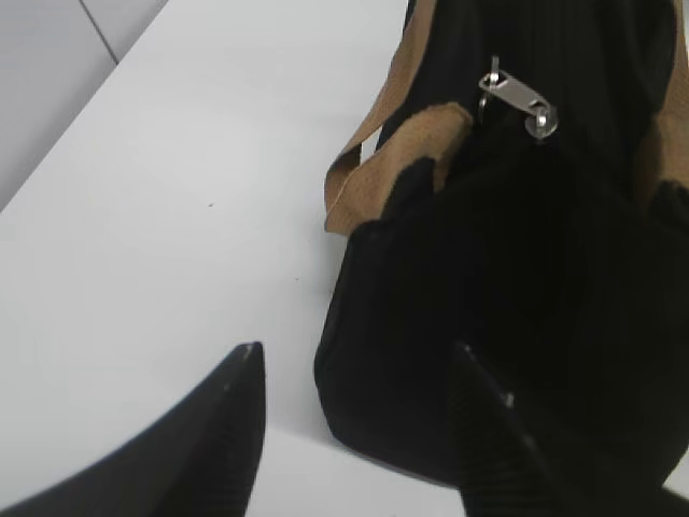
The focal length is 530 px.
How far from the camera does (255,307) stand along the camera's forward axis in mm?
298

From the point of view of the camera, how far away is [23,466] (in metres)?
0.266

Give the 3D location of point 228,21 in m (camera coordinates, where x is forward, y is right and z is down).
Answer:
(0.481, -0.104, -0.198)

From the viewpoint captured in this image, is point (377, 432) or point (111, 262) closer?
point (377, 432)

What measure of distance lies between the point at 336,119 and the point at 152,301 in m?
0.178

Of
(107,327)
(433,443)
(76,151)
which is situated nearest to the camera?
(433,443)

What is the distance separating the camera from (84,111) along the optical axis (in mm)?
432

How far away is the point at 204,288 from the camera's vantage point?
0.312m

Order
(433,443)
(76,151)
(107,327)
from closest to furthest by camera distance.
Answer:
(433,443), (107,327), (76,151)

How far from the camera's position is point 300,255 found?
1.036 feet

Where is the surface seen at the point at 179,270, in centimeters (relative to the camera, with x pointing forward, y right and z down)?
(32.2, -10.0, 1.8)

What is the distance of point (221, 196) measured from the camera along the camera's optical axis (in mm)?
355

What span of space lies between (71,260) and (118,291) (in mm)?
48

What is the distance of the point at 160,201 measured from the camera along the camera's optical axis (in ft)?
1.179

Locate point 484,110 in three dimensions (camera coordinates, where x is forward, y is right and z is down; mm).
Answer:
(154, 41, -38)

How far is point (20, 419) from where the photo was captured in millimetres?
281

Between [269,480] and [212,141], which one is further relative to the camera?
[212,141]

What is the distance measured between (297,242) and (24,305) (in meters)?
0.171

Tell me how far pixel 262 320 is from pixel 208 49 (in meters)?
0.278

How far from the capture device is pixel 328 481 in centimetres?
23.8

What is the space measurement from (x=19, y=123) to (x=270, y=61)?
0.651 ft

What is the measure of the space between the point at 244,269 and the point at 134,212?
9.9cm

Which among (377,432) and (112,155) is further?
(112,155)
